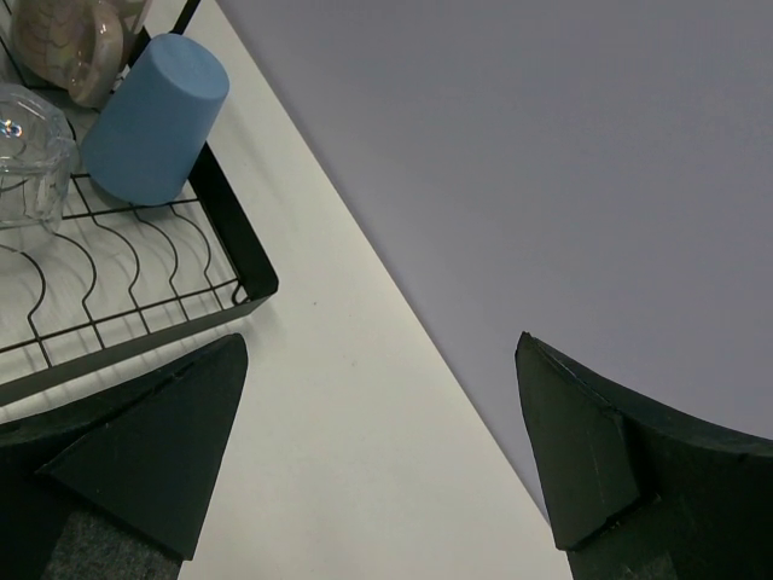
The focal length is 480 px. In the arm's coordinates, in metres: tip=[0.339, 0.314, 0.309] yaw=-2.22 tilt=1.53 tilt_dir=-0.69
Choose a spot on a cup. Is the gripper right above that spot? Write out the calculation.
Cup: pixel (76, 42)
Spot straight below the gripper: (122, 501)
Error right in the image: about -0.158 m
Error up in the image: about 0.303 m
Image right, in the arm's axes = (cos(yaw), sin(yaw)) = (cos(-2.22), sin(-2.22)) = (-0.605, -0.797)
Image up, in the arm's axes = (-sin(yaw), cos(yaw)) = (0.797, -0.605)
Move = error right * image right + error up * image up = -0.158 * (-0.605, -0.797) + 0.303 * (0.797, -0.605) = (0.337, -0.057) m
Target = tip + move = (0.339, 0.314) + (0.337, -0.057) = (0.676, 0.257) m
Length of the move = sqrt(0.337^2 + (-0.057)^2) = 0.342 m
Lined up (within 0.02 m)? 0.342 >= 0.02, so no
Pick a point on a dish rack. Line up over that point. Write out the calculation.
Dish rack: pixel (129, 280)
Spot straight below the gripper: (122, 501)
Error right in the image: about -0.050 m
Error up in the image: about 0.164 m
Image right, in the arm's axes = (cos(yaw), sin(yaw)) = (cos(-2.22), sin(-2.22)) = (-0.605, -0.797)
Image up, in the arm's axes = (-sin(yaw), cos(yaw)) = (0.797, -0.605)
Move = error right * image right + error up * image up = -0.050 * (-0.605, -0.797) + 0.164 * (0.797, -0.605) = (0.161, -0.059) m
Target = tip + move = (0.339, 0.314) + (0.161, -0.059) = (0.500, 0.255) m
Length of the move = sqrt(0.161^2 + (-0.059)^2) = 0.171 m
Lined up already (within 0.02 m)? 0.171 >= 0.02, so no
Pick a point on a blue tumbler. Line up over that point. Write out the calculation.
Blue tumbler: pixel (140, 150)
Spot straight below the gripper: (122, 501)
Error right in the image: about -0.085 m, ignoring height (the point only appears right of the landing spot because of the viewpoint)
Error up in the image: about 0.237 m
Image right, in the arm's axes = (cos(yaw), sin(yaw)) = (cos(-2.22), sin(-2.22)) = (-0.605, -0.797)
Image up, in the arm's axes = (-sin(yaw), cos(yaw)) = (0.797, -0.605)
Move = error right * image right + error up * image up = -0.085 * (-0.605, -0.797) + 0.237 * (0.797, -0.605) = (0.240, -0.076) m
Target = tip + move = (0.339, 0.314) + (0.240, -0.076) = (0.579, 0.238) m
Length of the move = sqrt(0.240^2 + (-0.076)^2) = 0.252 m
Lined up already (within 0.02 m)? 0.252 >= 0.02, so no
